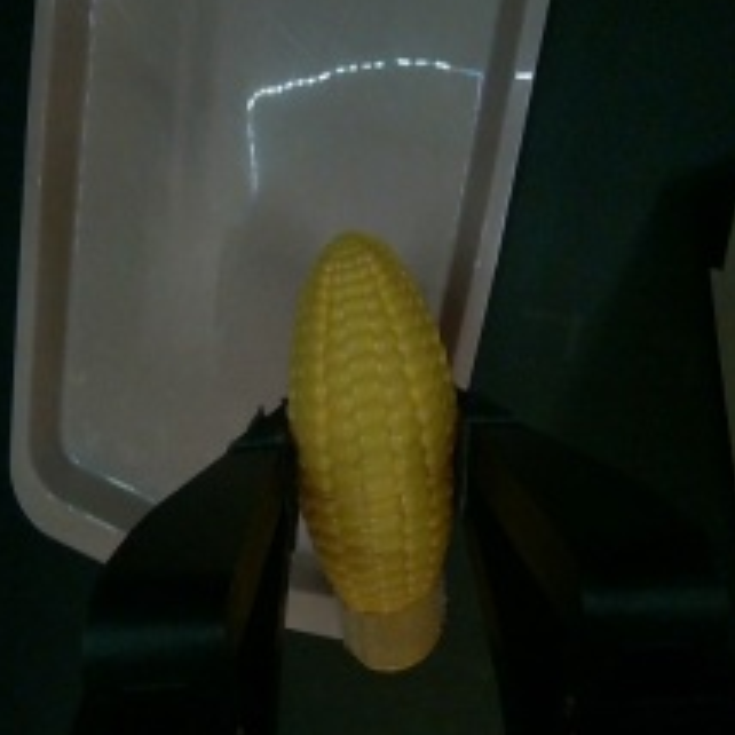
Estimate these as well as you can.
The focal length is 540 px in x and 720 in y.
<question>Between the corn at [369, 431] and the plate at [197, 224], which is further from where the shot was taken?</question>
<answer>plate</answer>
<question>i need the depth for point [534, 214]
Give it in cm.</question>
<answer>17.4</answer>
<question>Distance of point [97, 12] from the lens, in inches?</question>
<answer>6.8</answer>
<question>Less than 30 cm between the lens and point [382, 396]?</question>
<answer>Yes</answer>
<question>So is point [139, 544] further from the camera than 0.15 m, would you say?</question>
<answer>No</answer>
